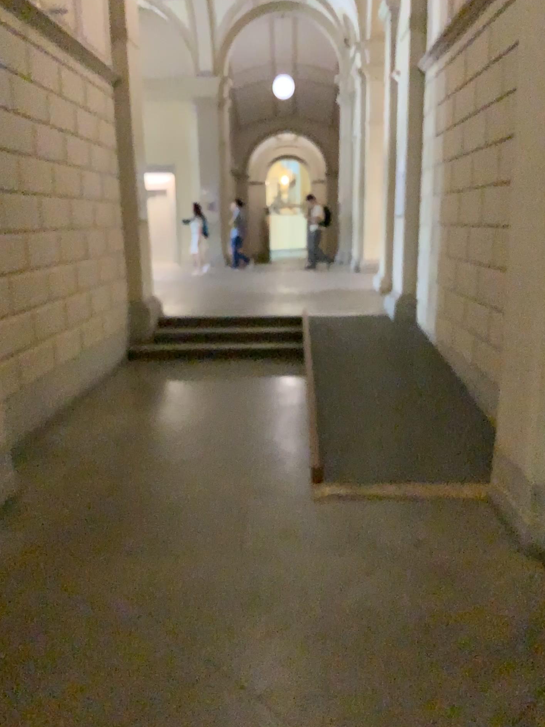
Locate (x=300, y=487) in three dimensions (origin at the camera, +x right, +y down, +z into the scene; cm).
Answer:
(16, 72, 368)

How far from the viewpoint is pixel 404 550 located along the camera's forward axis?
294 centimetres

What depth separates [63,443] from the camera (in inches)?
173

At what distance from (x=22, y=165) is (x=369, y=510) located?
3.37 m

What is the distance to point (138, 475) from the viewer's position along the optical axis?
386 centimetres

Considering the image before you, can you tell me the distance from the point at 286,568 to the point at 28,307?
2850mm

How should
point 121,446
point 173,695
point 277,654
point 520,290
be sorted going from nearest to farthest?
point 173,695, point 277,654, point 520,290, point 121,446

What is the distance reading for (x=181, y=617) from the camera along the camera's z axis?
8.06 ft

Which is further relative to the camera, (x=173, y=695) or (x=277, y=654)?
(x=277, y=654)

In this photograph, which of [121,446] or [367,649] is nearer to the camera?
[367,649]

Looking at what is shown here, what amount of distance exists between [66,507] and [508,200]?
2827mm

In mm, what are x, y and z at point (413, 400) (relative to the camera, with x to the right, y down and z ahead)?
(1098, 286, 4890)

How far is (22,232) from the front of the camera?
446 cm

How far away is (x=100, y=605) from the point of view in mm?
2544

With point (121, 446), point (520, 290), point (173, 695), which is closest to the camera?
point (173, 695)

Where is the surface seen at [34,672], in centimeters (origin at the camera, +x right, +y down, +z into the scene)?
(-82, 107, 218)

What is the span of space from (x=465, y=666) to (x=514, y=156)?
2257 millimetres

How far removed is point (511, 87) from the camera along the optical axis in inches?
119

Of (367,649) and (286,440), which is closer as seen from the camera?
(367,649)

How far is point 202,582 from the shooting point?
8.85 ft

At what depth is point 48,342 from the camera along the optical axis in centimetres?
491

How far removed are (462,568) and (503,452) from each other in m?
0.72

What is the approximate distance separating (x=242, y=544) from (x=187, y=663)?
2.78 ft
